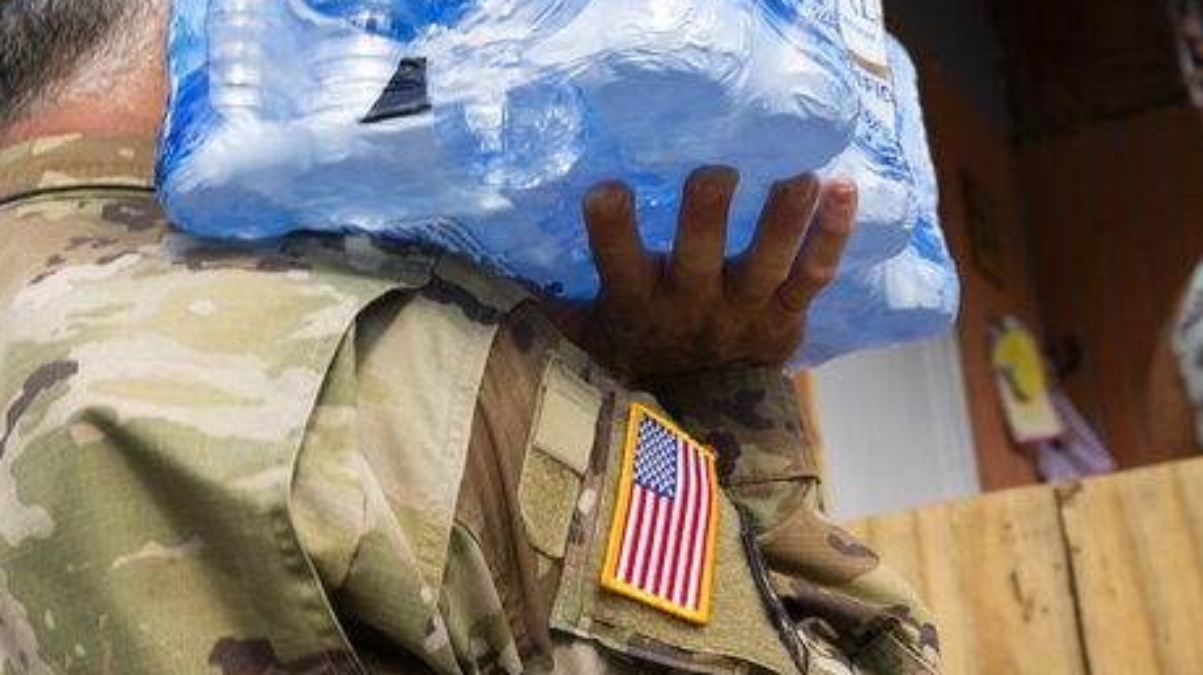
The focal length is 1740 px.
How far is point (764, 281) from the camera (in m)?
0.845
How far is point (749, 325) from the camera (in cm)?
86.8
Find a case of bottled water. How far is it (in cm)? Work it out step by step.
Position in the image: (532, 1)
Endpoints: (173, 6), (874, 1)
Size in the image = √((874 - 173)² + (6 - 1)²) = 701 px
Physical size ≈ 33.9 cm
Depth = focal length · physical size / size in the image = 1740 · 33.9 / 701 = 84.1 cm
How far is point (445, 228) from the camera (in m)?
0.838
